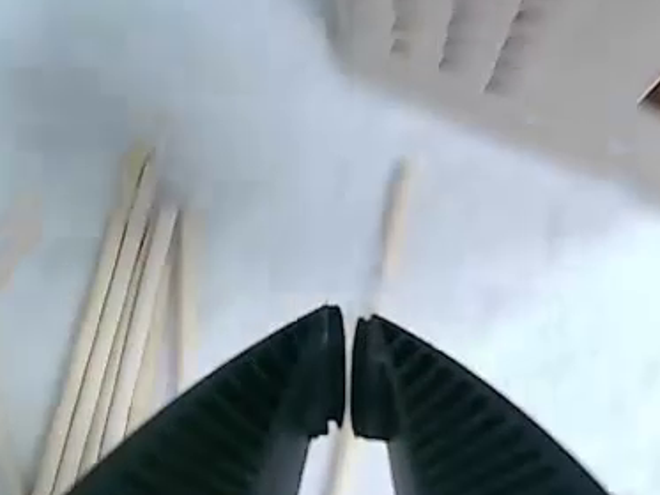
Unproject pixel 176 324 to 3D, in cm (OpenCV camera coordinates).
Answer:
(-5.0, 2.5, 26.4)

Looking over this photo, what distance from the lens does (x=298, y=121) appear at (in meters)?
0.276

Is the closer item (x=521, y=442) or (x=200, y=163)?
(x=521, y=442)

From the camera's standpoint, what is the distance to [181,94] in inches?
11.08

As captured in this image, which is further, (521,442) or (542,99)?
(542,99)

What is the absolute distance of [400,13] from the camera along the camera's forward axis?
0.218 metres

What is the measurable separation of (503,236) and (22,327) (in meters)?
0.159

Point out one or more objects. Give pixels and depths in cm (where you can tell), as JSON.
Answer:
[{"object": "single chopstick", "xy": [393, 230], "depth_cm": 26.6}, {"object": "basket", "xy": [613, 7]}]

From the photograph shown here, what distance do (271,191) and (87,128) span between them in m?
0.068

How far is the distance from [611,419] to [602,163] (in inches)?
3.23

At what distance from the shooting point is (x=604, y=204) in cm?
26.4

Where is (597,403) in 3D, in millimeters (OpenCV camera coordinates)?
(84, 49, 252)

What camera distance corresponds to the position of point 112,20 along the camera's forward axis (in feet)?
0.959

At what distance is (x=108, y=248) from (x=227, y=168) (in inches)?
1.84

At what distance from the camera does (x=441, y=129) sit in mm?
272

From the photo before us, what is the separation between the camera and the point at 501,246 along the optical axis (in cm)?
26.3

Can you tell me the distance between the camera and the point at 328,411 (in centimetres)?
12.8

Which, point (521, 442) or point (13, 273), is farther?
point (13, 273)
